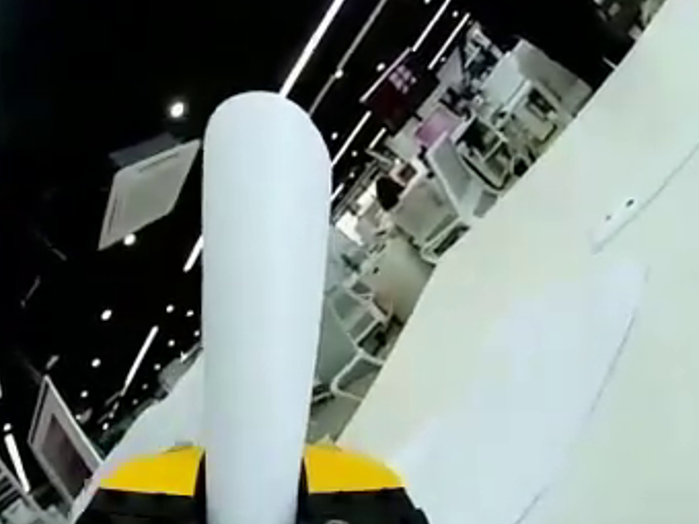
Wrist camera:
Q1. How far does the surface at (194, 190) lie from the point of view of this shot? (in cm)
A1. About 456.1 cm from the camera.

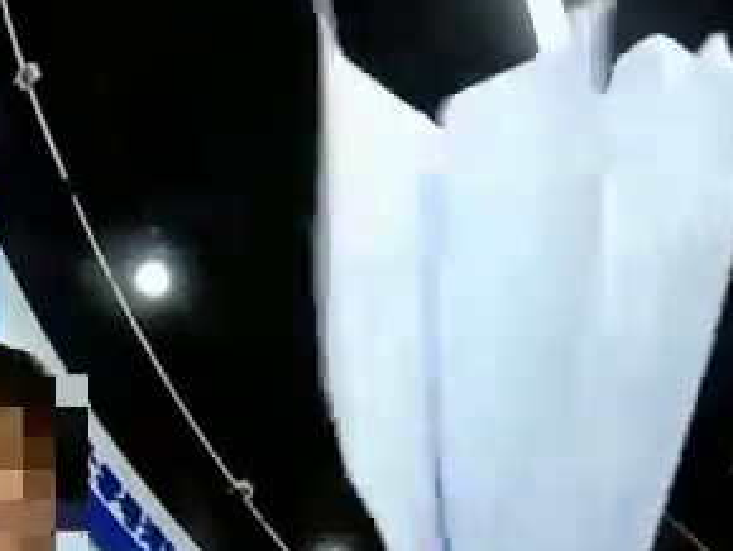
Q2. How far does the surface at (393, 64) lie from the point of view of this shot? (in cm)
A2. About 174.2 cm from the camera.

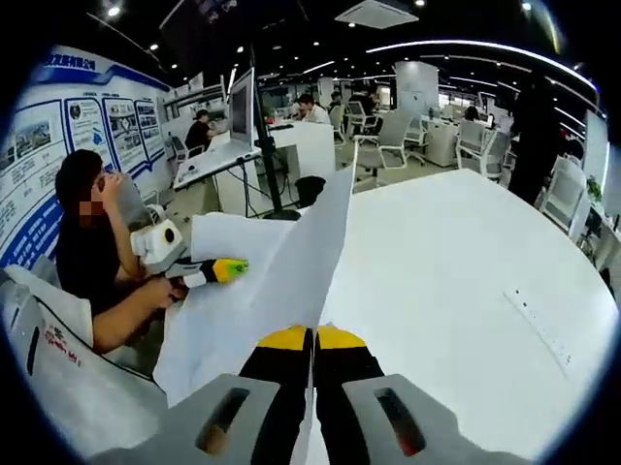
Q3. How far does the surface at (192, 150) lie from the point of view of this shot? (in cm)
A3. About 277.1 cm from the camera.

